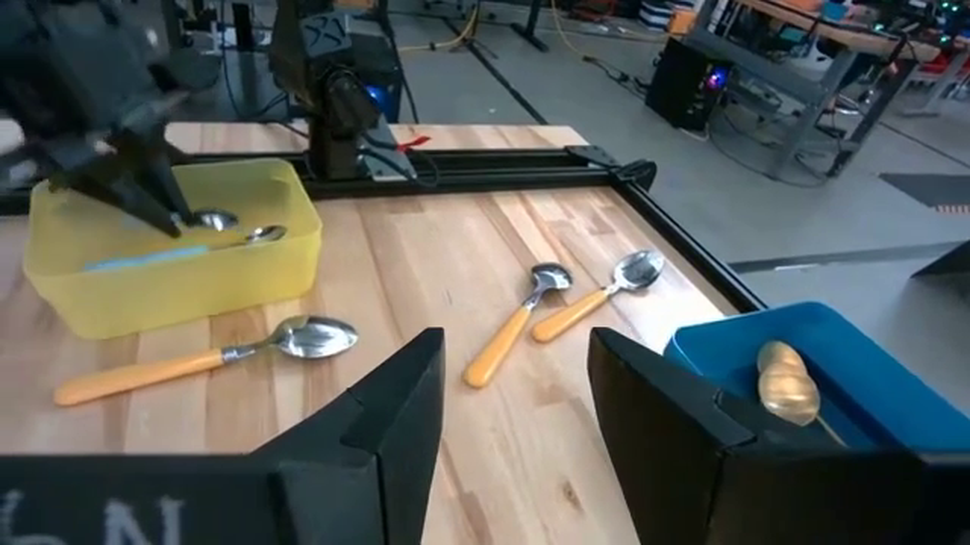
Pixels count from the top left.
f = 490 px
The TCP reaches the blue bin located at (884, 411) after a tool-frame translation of 12.6 inches right, 7.6 inches down and 9.3 inches forward.
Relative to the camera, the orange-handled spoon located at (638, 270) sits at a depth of 19.9 inches.
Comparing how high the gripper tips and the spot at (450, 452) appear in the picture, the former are higher.
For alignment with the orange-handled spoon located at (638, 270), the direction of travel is right.
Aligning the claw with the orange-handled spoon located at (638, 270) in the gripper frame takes 5.9 inches right and 4.9 inches down.
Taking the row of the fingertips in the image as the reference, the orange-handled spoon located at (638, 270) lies above it.
